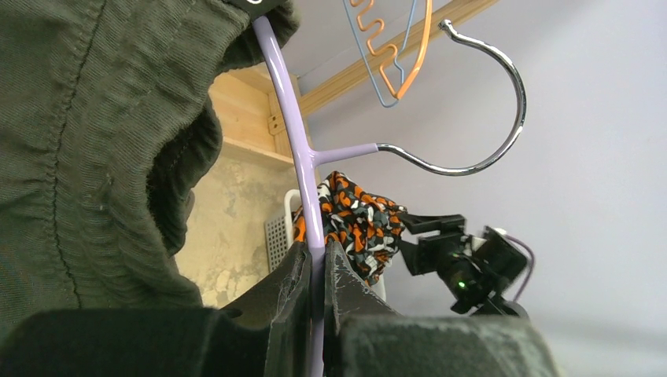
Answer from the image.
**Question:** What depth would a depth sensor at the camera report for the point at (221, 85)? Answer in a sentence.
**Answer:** The point at (221, 85) sits 76.2 centimetres from the camera.

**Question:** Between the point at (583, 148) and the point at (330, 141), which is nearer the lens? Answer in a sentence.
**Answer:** Comparing the point at (330, 141) with the point at (583, 148), the nearer to the camera is the point at (583, 148).

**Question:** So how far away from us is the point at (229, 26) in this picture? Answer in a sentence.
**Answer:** Measured from the camera, the point at (229, 26) is 9.6 centimetres away.

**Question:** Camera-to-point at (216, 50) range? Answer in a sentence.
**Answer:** From the lens, the point at (216, 50) is about 9.7 centimetres away.

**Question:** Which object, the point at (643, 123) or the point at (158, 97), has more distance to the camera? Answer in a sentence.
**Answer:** Of the point at (643, 123) and the point at (158, 97), the camera is farther from the point at (643, 123).

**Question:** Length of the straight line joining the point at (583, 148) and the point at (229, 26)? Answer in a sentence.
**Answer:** The distance from the point at (583, 148) to the point at (229, 26) is 85.1 centimetres.

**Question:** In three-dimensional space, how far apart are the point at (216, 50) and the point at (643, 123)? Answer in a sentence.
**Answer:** The point at (216, 50) and the point at (643, 123) are 88.6 centimetres apart.

